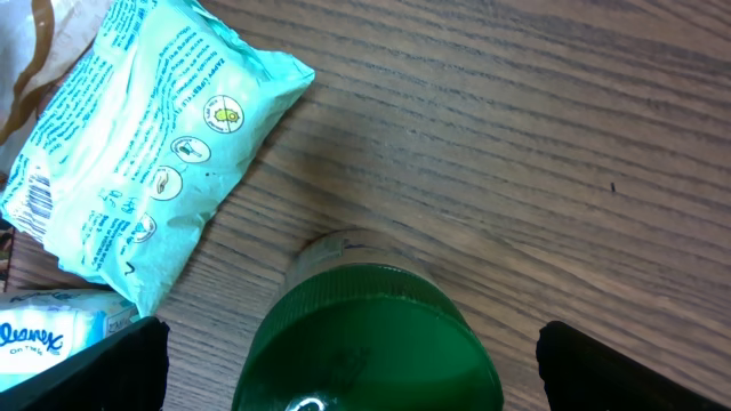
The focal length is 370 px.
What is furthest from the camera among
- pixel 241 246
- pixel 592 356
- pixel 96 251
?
pixel 241 246

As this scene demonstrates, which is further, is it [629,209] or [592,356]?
[629,209]

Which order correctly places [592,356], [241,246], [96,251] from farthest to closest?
[241,246], [96,251], [592,356]

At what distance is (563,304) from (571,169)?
2.55 inches

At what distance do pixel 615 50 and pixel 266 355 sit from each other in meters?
0.19

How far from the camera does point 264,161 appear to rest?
0.16m

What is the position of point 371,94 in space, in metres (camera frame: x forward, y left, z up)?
(0.161, -0.004, 0.048)

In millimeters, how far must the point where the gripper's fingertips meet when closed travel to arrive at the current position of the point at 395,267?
22

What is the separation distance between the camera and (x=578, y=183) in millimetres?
172

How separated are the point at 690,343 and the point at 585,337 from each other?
0.16 m

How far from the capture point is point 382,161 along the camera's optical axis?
16.5 cm

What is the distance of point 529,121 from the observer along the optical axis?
16.7cm

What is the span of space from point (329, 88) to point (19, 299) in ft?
0.48

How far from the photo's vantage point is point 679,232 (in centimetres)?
17.7

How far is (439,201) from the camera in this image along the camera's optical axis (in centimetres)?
16.8

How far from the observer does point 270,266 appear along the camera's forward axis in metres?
0.17

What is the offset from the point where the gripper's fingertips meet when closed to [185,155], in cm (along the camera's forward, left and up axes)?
(3.6, 6.2, 5.2)

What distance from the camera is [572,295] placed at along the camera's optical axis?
177 millimetres

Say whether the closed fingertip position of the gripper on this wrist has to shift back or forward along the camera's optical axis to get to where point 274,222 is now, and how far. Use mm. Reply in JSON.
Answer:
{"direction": "forward", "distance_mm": 69}

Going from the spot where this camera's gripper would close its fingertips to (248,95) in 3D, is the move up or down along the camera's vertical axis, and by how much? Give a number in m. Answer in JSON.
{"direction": "up", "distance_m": 0.070}

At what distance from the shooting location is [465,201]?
0.554ft

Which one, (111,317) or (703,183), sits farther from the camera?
(703,183)

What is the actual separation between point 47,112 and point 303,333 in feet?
0.42

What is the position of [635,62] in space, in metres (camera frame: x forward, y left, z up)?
(0.168, -0.125, 0.065)

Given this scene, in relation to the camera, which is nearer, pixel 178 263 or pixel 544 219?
pixel 178 263

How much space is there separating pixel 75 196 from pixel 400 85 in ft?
0.43

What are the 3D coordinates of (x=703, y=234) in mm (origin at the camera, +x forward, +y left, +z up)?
(178, -166, -15)
